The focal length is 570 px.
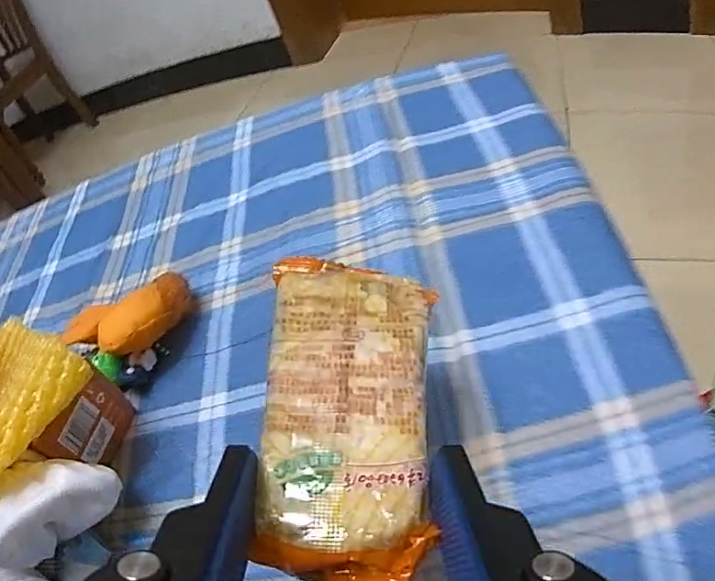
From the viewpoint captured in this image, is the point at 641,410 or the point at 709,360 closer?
the point at 641,410

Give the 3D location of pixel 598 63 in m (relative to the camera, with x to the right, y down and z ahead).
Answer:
(0.669, -0.633, 1.375)

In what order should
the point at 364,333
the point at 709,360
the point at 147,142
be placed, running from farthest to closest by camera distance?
the point at 147,142
the point at 709,360
the point at 364,333

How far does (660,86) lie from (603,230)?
1305 millimetres

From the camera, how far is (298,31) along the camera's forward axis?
5.894ft

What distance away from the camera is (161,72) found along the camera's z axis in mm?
2024

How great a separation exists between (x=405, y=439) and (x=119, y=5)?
2204 millimetres

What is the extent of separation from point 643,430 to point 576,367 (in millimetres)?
36

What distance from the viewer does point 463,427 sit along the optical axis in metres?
0.192

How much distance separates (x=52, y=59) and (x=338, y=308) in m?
2.488

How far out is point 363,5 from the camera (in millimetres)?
1934

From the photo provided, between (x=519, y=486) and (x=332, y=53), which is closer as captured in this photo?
(x=519, y=486)

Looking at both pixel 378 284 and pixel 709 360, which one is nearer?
pixel 378 284

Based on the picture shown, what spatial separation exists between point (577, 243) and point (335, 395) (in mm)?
151

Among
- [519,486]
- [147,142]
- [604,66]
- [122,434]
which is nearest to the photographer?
[519,486]

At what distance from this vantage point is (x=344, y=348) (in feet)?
0.468

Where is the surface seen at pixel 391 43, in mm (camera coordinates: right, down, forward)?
(119, -839, 1789)

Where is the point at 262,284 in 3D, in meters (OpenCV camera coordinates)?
(-0.047, -0.003, 0.277)

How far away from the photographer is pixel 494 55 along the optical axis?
1.233 ft

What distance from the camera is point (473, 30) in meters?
1.697

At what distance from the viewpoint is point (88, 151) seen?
6.614 ft

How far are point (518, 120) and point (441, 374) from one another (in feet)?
0.578

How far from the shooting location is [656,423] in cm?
16.9
